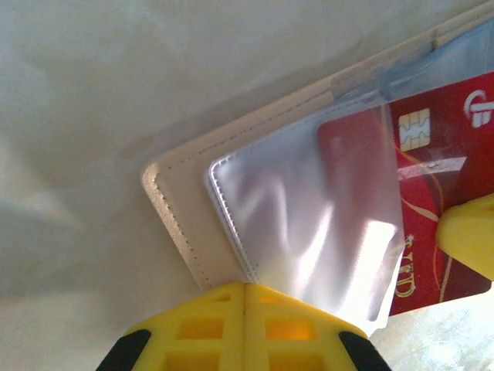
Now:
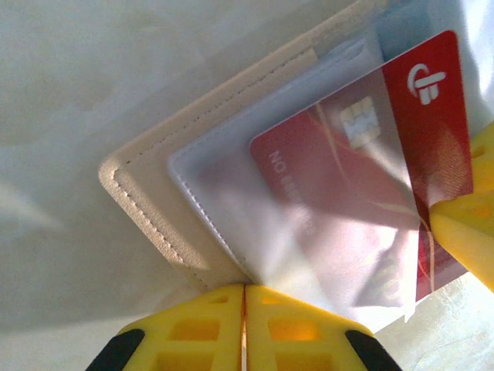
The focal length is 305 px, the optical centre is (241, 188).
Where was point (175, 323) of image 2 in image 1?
on the gripper
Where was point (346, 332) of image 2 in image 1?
on the gripper
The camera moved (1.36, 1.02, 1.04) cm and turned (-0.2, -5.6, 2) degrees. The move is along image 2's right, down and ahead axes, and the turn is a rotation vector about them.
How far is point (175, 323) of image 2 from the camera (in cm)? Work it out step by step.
Same point in image 1: it moves with the camera, so can't triangulate
Depth: about 6.9 cm
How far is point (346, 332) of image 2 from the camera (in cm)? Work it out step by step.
Same point in image 1: it moves with the camera, so can't triangulate
Depth: about 6.3 cm
